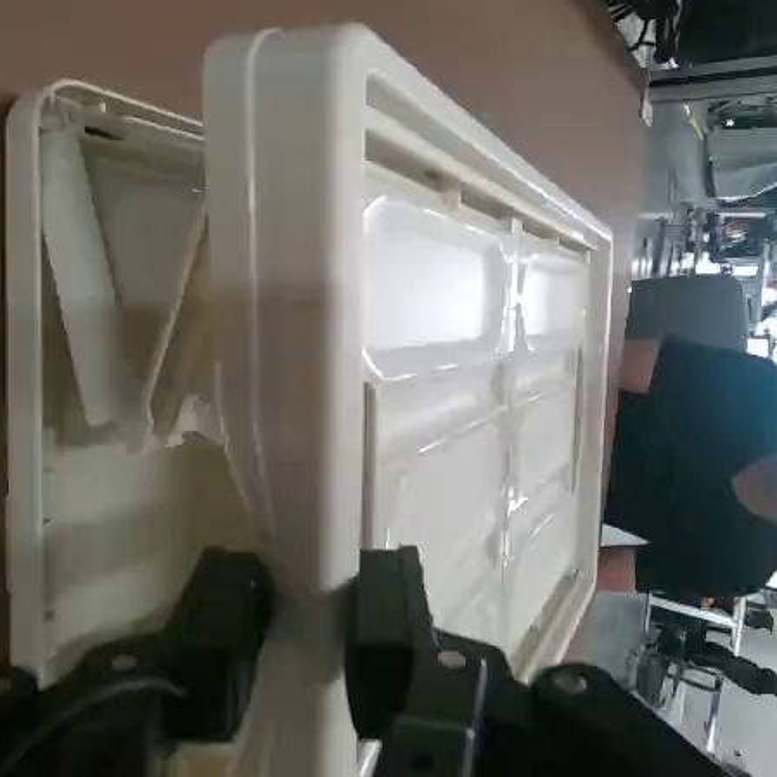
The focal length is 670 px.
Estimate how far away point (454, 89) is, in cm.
43.4
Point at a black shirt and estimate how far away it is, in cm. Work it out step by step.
Pixel: (719, 412)
Opposite edges: (693, 592), (725, 350)
Size in pixels = sqrt((725 - 693)^2 + (592 - 350)^2) = 244 px
Physical size ≈ 45.6 cm
Depth = focal length * physical size / size in pixels = 670 * 45.6 / 244 = 125.2 cm
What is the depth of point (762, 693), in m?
5.60
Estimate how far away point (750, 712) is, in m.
5.60
